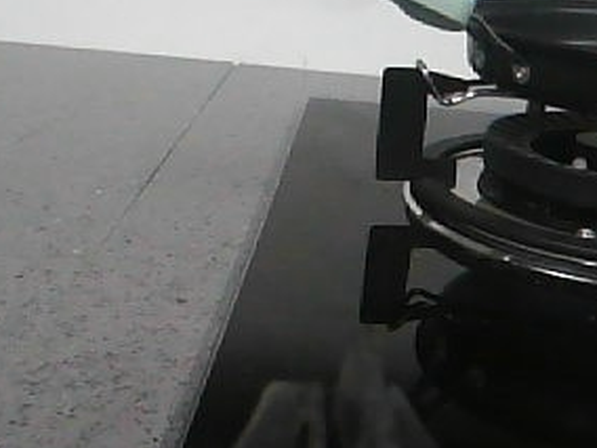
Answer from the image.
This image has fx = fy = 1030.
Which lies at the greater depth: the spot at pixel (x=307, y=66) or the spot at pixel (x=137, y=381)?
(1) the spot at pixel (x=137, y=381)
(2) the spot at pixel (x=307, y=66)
2
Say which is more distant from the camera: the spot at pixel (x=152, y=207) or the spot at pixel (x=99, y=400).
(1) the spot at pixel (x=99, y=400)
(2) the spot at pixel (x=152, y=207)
2
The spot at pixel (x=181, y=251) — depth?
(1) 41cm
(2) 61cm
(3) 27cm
1
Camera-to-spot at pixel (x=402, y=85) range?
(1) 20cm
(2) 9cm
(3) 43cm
3
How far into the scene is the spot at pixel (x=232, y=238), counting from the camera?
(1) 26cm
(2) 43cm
2
